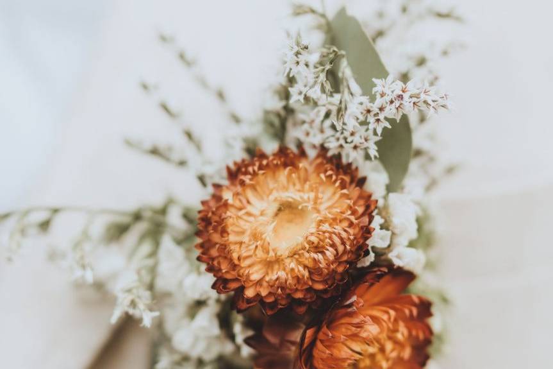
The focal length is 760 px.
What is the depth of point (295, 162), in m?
0.19
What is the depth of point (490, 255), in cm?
30.0
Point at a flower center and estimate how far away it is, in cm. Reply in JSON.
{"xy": [289, 226], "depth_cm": 18.5}
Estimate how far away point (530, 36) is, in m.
0.30
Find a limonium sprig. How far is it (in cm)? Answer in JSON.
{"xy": [348, 105], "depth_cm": 18.3}
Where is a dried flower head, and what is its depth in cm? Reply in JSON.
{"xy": [284, 229], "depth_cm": 18.5}
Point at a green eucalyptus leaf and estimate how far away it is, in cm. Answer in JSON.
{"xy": [364, 77], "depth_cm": 19.3}
